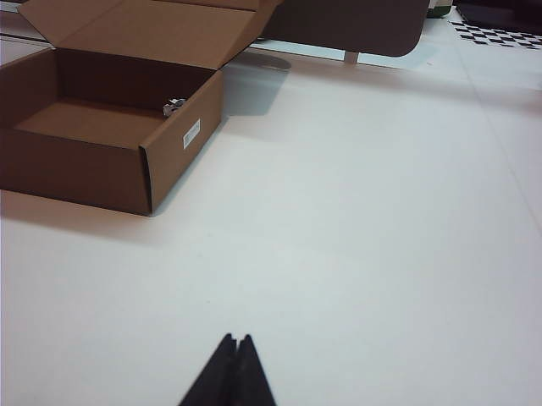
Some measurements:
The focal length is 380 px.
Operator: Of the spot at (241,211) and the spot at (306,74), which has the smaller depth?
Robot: The spot at (241,211).
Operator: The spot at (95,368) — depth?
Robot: Approx. 21.0 centimetres.
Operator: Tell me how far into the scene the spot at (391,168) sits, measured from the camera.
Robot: Approx. 40.1 centimetres.
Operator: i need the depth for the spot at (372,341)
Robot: Approx. 23.7 centimetres.
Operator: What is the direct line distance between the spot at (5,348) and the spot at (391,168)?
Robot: Approx. 34.9 centimetres.
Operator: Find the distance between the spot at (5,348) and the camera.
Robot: Approx. 21.4 centimetres.
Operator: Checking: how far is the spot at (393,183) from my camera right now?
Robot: Approx. 38.1 centimetres.
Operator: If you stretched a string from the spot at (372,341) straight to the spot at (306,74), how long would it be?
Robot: Approx. 47.0 centimetres.
